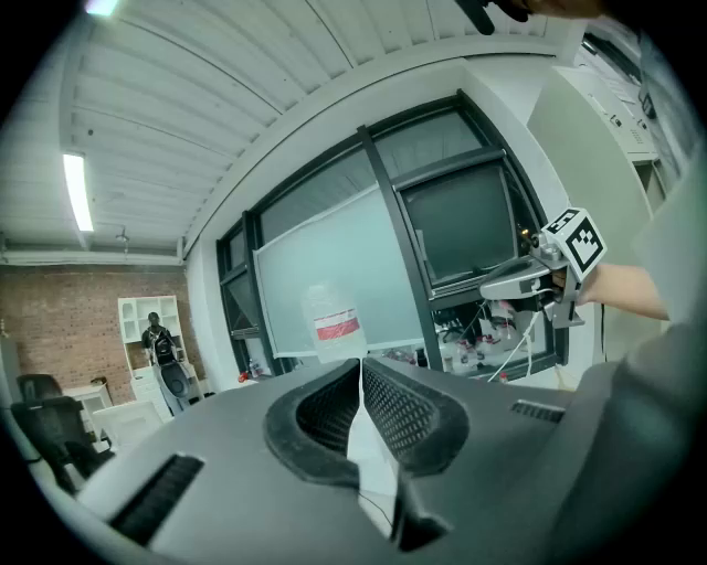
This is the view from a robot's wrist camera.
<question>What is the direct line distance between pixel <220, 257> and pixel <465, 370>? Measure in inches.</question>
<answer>approx. 134.0 in</answer>
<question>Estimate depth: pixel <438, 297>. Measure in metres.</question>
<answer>approx. 0.989 m</answer>
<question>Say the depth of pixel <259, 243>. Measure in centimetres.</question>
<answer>approx. 187.8 cm</answer>
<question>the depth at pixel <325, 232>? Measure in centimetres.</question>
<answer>approx. 143.2 cm</answer>
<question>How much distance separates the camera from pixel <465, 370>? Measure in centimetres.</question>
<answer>approx. 114.6 cm</answer>
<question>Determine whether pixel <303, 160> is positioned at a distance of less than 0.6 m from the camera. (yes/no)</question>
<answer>no</answer>
